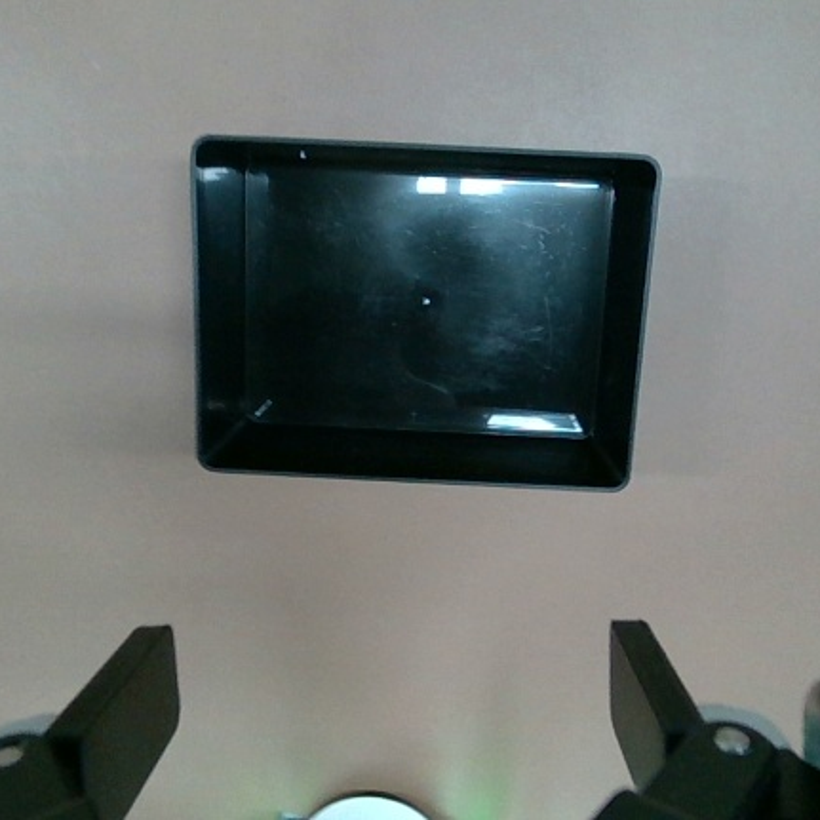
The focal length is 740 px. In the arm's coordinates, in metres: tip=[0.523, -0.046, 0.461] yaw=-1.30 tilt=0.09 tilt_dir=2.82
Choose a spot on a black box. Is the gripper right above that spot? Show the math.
Black box: at (638, 288)
Spot straight below the gripper: (451, 330)
Error right in the image ≈ 0.140 m
Error up in the image ≈ 0.042 m
Image right, in the arm's axes = (cos(yaw), sin(yaw)) = (cos(-1.30), sin(-1.30)) = (0.267, -0.964)
Image up, in the arm's axes = (-sin(yaw), cos(yaw)) = (0.964, 0.267)
Move = error right · image right + error up · image up = 0.140 · (0.267, -0.964) + 0.042 · (0.964, 0.267) = (0.078, -0.124) m
Goal = tip + move = (0.523, -0.046) + (0.078, -0.124) = (0.601, -0.170) m
Length of the move = √(0.078² + (-0.124)²) = 0.146 m
Lined up (within 0.02 m)? 0.146 ≥ 0.02, so no
